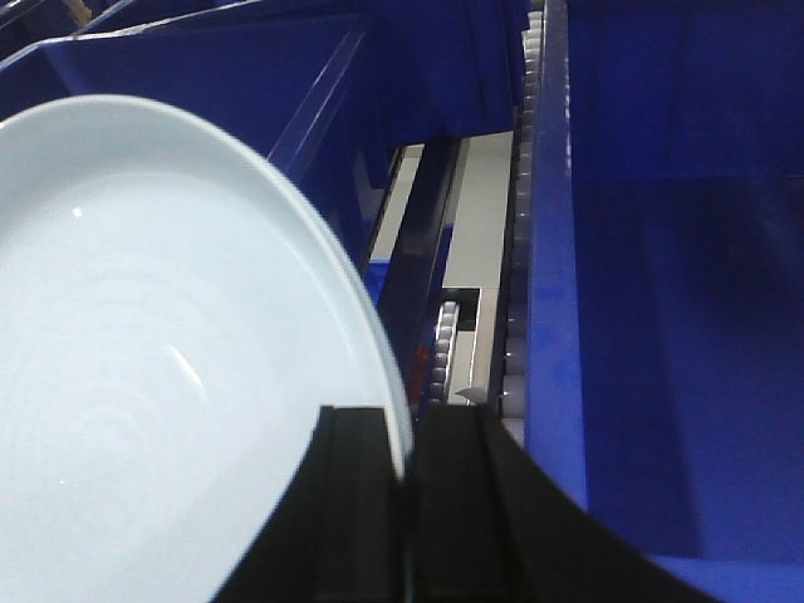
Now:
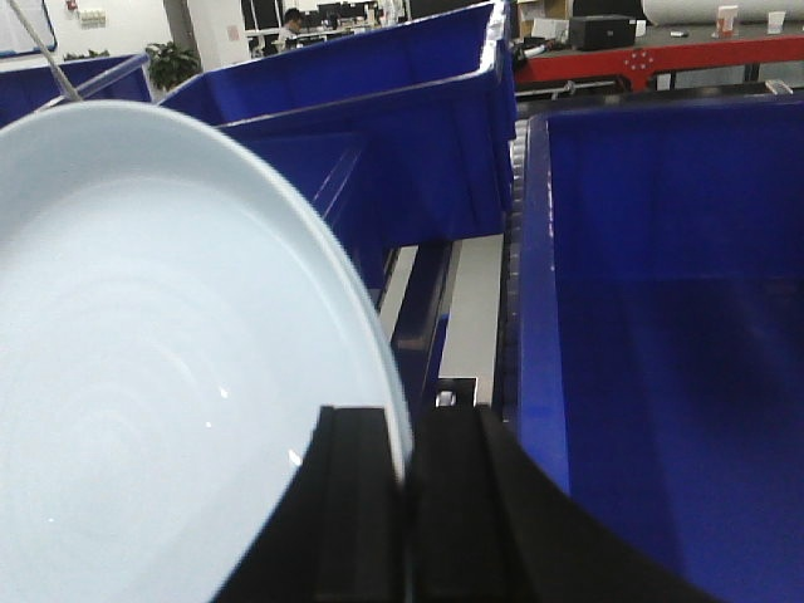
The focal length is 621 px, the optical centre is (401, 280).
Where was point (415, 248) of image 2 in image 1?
[421, 145]
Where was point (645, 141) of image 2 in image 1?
[671, 24]
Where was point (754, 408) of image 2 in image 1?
[766, 307]
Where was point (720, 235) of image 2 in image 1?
[743, 130]
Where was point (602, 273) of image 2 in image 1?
[616, 171]
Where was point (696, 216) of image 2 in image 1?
[720, 109]
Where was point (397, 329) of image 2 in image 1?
[402, 228]
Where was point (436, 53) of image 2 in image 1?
out of view
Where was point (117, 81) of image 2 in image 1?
out of view
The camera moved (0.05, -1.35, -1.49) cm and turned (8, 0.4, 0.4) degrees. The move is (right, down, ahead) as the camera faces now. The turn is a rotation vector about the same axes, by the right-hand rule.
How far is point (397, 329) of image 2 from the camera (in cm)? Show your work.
In image 1: (402, 228)
Lens distortion: small
Corrected for the turn = (402, 228) rotated by (-8, -0.4, -0.4) degrees = (398, 315)
Shift in y = 315 - 329 = -14 px
Pixels from centre = 315 - 280 = 35 px
Depth = (focal length * move down - pixels from centre * move ahead) / shift = (621 * (-1.35) - 35 * (-1.49)) / (-14) = (-838.35 - (-52.15)) / (-14) = -786.2 / (-14) = 56.2 cm
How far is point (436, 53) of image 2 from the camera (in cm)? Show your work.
In image 1: out of view, so can't triangulate
Depth ~ 89.8 cm
